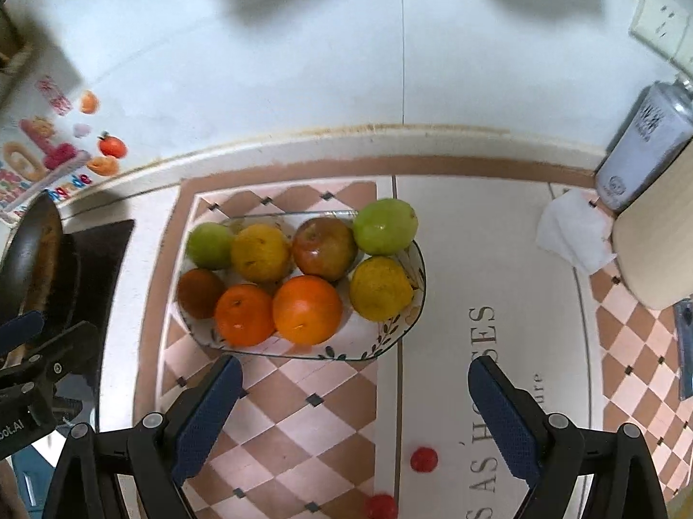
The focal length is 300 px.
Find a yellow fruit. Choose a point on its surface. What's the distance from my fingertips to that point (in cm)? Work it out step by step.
Where the fingertips would meet: pixel (356, 357), depth ≈ 12.9 cm
Yellow fruit: pixel (381, 290), depth ≈ 25.2 cm
Ahead = object depth − fingertip depth = 25.2 − 12.9 = 12.3 cm
Right of the fingertips ≈ 2.2 cm
Down from the fingertips ≈ -2.4 cm
Distance = √(ahead² + right² + down²) = √(12.3² + 2.2² + (-2.4)²) = 12.7 cm
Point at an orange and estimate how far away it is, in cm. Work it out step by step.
Location: (306, 306)
Edges: (307, 275), (307, 344)
Size in the image = 344 − 275 = 69 px
Physical size ≈ 6.2 cm
Depth = focal length × physical size ÷ size in the image = 300 × 6.2 ÷ 69 = 27.0 cm
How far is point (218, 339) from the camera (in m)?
0.29
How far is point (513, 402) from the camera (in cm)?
7.8
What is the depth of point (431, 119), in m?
0.33
